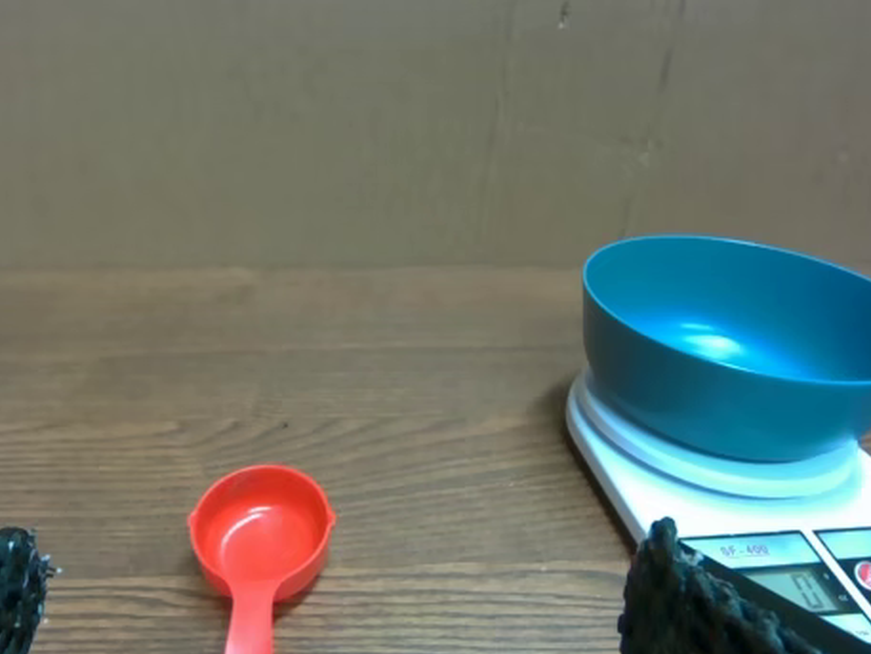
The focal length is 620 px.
- In order to align with the bowl at pixel column 759, row 351, should the arm translate left or right?
[1] left [2] right
- [2] right
- After a 27 cm push forward along its pointing axis, is the end effector still shy of the scale at pixel column 820, row 525?
[1] No [2] Yes
- [1] No
- Could you tell me how far to the left or right the scoop at pixel column 260, row 521 is from the fingers?
[1] left: 4.2 cm [2] right: 4.2 cm
- [1] left: 4.2 cm
- Along the approach vector, what's the offset from the TCP to the bowl at pixel column 759, row 351?
[1] 27.5 cm [2] 57.0 cm
- [1] 27.5 cm
